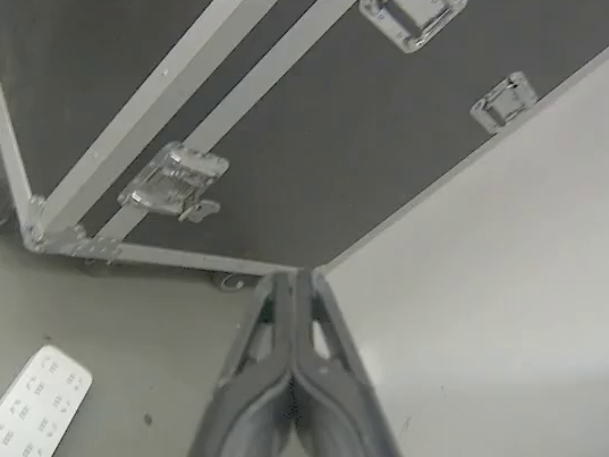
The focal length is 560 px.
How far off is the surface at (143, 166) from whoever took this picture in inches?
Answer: 32.0 inches
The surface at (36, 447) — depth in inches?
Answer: 28.4 inches
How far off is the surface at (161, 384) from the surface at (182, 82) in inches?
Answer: 21.9 inches
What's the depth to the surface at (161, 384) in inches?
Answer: 39.0 inches
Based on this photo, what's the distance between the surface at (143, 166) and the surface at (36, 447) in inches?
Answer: 16.3 inches
